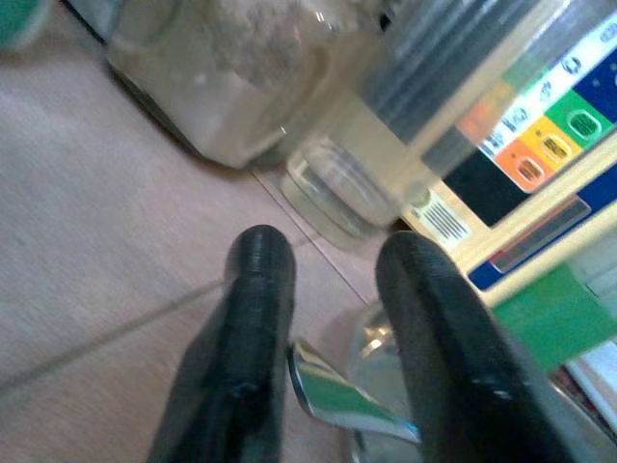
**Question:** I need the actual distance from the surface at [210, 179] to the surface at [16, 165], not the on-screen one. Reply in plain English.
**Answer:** The 3D distance between the surface at [210, 179] and the surface at [16, 165] comes to 9.2 centimetres.

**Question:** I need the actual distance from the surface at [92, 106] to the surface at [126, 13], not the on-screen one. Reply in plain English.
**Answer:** The 3D distance between the surface at [92, 106] and the surface at [126, 13] comes to 5.5 centimetres.

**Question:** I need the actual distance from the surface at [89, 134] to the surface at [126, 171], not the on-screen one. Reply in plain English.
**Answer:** The 3D distance between the surface at [89, 134] and the surface at [126, 171] comes to 2.5 centimetres.

